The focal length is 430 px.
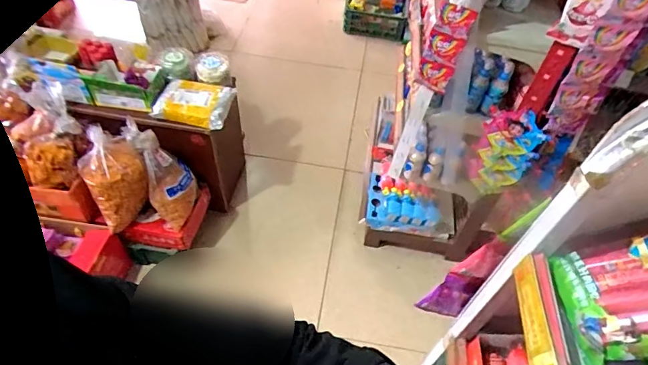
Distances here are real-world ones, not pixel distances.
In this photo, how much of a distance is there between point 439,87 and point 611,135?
850 millimetres

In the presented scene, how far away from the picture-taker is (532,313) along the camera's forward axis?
376 mm

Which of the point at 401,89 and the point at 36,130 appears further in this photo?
the point at 401,89

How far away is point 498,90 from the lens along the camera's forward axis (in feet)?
3.830

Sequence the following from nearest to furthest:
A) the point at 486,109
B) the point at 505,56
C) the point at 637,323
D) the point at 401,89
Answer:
1. the point at 637,323
2. the point at 505,56
3. the point at 486,109
4. the point at 401,89

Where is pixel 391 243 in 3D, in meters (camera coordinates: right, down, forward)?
(0.281, 0.254, 1.781)

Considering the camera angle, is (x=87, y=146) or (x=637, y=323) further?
(x=87, y=146)

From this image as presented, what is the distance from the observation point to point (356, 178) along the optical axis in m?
2.058

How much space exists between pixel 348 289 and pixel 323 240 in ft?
0.815

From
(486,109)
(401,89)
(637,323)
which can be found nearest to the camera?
(637,323)

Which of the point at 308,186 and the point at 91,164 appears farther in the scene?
the point at 308,186

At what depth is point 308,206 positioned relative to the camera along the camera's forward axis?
204.7cm

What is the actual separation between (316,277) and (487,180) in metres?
0.871

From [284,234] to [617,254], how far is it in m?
1.730

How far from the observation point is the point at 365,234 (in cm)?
177.0

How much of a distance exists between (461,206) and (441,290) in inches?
45.17

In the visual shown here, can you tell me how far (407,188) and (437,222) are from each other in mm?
173

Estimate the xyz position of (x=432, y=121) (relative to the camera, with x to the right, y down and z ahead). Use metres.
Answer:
(0.328, -0.184, 1.295)

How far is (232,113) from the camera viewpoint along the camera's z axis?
1792 millimetres

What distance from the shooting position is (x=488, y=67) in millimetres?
1134

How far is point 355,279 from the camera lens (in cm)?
191.4

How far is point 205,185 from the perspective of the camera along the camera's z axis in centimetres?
175.8

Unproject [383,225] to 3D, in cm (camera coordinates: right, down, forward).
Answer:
(22.7, 16.6, 164.9)
